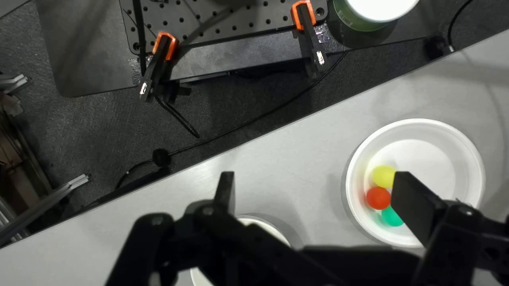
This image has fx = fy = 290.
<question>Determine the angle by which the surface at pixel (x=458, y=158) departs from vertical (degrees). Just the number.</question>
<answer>48</answer>
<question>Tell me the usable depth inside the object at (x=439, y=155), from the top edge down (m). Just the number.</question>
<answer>0.027</answer>
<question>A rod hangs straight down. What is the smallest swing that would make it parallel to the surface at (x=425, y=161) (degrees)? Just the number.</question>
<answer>85</answer>
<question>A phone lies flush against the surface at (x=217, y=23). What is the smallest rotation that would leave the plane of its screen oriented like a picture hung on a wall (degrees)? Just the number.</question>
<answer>87</answer>
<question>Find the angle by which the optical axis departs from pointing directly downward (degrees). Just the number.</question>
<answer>8</answer>
